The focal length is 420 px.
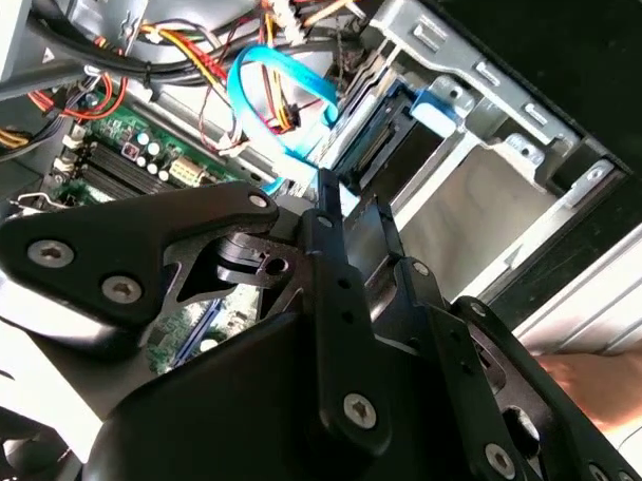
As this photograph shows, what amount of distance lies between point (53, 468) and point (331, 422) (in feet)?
1.145

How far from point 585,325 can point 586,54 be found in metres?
0.344

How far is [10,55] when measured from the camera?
0.474 ft

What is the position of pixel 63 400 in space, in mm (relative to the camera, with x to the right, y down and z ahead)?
(-39, 24, 64)

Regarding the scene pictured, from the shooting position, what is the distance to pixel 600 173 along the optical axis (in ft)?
0.486

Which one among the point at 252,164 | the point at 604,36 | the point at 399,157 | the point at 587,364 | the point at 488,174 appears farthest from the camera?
the point at 587,364

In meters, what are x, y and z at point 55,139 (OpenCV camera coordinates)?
(-0.201, -0.076, 0.315)

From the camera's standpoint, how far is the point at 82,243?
0.072m

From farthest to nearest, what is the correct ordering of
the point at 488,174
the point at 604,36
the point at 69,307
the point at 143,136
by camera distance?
the point at 143,136 → the point at 488,174 → the point at 604,36 → the point at 69,307

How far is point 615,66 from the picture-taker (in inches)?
4.94

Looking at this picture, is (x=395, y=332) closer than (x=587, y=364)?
Yes

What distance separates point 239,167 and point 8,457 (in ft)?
0.872

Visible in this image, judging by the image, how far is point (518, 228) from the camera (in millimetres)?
192

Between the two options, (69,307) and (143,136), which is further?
(143,136)

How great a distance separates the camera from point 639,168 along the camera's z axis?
140 mm

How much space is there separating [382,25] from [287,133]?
0.156m

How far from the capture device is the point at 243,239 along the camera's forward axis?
0.105 meters

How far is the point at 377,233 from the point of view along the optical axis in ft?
0.467

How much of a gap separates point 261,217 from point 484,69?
0.087 m

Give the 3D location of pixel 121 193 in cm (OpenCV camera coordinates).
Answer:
(-15.3, -3.6, 32.1)

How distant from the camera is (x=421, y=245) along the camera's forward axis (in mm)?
289

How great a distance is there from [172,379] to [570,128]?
0.477 feet

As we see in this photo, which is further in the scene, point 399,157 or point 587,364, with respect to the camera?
point 587,364
